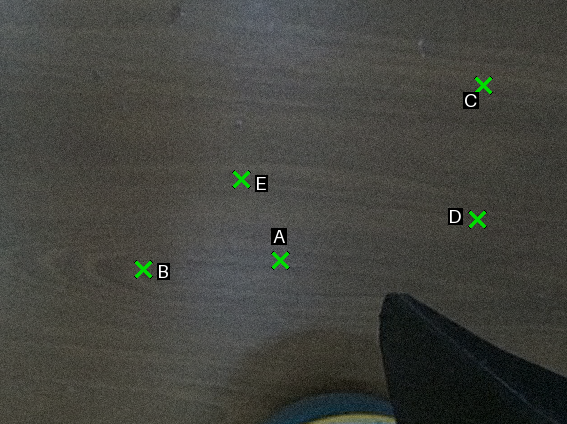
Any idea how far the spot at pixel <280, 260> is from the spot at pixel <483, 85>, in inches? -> 5.1
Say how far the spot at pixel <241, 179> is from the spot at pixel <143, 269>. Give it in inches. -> 2.6
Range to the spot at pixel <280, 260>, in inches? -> 14.2
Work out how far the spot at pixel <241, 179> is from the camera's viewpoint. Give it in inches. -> 13.7
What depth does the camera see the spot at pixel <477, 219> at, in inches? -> 14.6
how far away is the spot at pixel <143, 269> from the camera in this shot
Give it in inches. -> 13.8
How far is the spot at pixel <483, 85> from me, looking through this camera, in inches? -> 14.1
